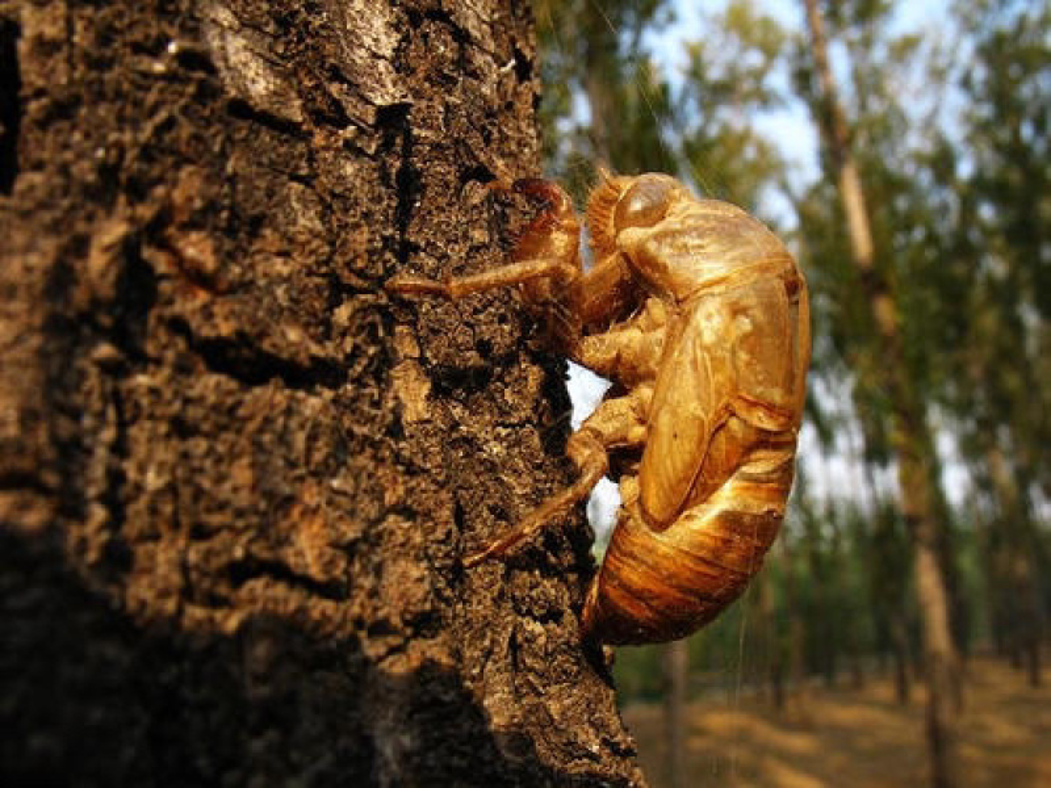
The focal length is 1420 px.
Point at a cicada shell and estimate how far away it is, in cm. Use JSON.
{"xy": [673, 390], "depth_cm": 9.6}
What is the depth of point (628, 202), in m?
0.105
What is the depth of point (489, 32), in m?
0.094
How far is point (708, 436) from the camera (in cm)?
9.5
